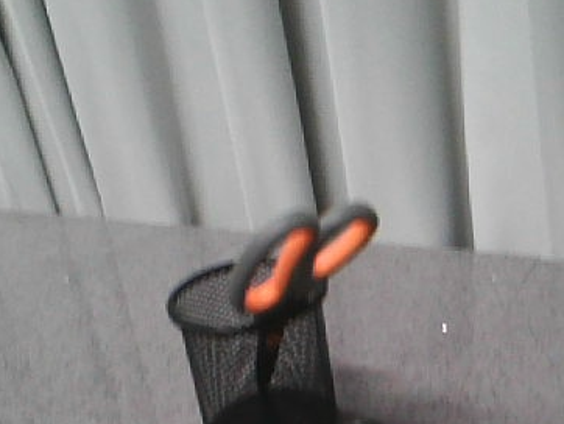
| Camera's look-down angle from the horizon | 20° |
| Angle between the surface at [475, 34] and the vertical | 1° |
